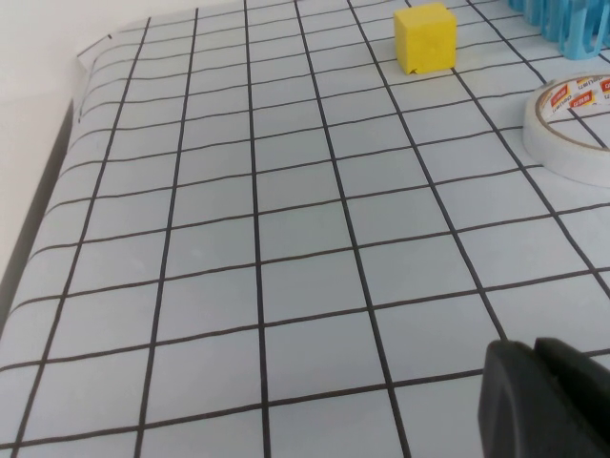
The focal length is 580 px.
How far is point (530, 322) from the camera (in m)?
0.258
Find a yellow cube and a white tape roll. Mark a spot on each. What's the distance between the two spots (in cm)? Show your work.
Yellow cube: at (424, 29), depth ≈ 43.3 cm
White tape roll: at (583, 162), depth ≈ 32.3 cm
Difference across the image ≈ 13.1 cm
Depth difference = 43.3 - 32.3 = 11.0 cm
Straight-line distance = √(difference across the image² + depth difference²) = √(13.1² + 11.0²) = 17.1 cm
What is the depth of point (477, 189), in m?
0.337
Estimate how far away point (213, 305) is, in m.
0.289
